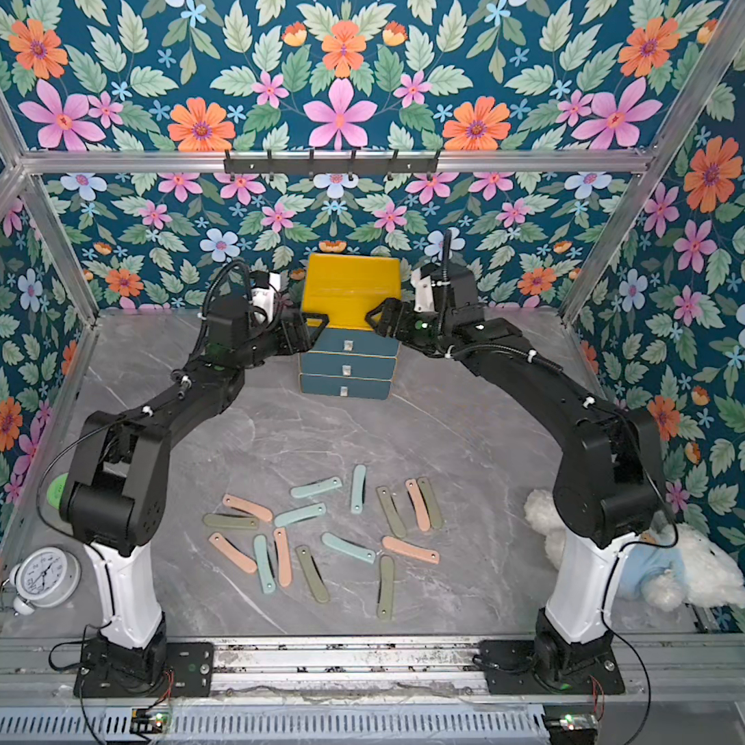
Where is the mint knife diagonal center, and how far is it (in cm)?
(329, 538), 87.8 cm
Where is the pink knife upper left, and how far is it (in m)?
(240, 503), 0.913 m
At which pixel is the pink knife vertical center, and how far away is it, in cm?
(280, 533), 88.0 cm
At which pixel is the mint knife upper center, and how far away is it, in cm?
(335, 483), 93.8 cm
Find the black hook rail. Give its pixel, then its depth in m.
(271, 167), 0.936 m
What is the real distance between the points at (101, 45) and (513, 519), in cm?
106.3
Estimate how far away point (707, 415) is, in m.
0.859
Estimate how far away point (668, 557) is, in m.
0.766
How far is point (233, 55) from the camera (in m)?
0.811
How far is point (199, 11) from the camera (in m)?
0.766
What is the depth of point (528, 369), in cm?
61.4
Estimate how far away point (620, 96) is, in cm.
87.1
